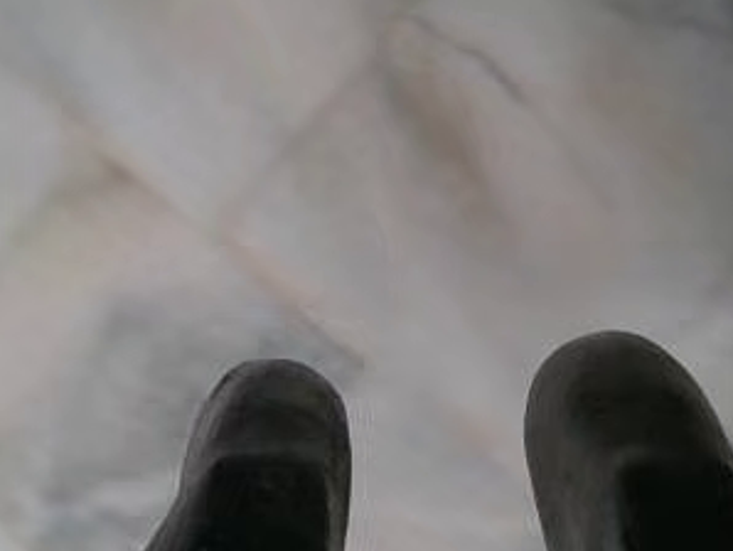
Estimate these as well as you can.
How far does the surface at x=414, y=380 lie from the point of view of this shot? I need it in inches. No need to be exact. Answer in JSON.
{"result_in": 26}
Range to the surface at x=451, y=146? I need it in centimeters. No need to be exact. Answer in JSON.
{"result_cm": 67}
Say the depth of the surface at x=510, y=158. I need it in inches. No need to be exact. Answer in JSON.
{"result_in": 26}
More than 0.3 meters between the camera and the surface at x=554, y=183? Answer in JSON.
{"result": true}
